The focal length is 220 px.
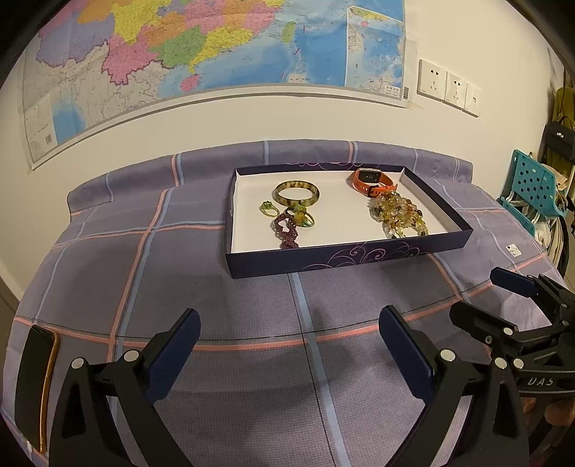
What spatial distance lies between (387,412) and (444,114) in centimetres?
59.9

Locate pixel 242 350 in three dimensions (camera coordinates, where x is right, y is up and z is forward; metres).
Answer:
(-0.034, -0.075, 0.148)

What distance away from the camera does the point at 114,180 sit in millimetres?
332

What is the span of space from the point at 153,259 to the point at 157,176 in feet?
0.738

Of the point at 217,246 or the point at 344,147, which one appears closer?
the point at 217,246

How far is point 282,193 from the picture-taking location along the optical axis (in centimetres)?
30.9

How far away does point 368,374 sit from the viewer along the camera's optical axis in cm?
13.3

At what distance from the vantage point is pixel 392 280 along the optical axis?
0.197m

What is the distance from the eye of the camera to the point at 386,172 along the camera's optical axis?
34.6cm

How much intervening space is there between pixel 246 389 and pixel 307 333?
0.063 metres

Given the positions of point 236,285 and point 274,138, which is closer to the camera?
point 236,285

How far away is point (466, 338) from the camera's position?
14.1 centimetres

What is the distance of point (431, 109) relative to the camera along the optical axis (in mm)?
355

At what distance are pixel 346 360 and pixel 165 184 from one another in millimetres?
407

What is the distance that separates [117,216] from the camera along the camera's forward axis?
27.0cm

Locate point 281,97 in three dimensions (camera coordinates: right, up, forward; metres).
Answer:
(-0.012, 0.268, 0.327)

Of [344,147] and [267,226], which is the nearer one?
[267,226]

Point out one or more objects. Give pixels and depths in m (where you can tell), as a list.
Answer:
- purple bead bracelet [286, 230]
- dark blue tray [345, 257]: 0.200 m
- green bangle [297, 193]
- dark phone [36, 381]
- teal stool [532, 187]
- orange watch [372, 180]
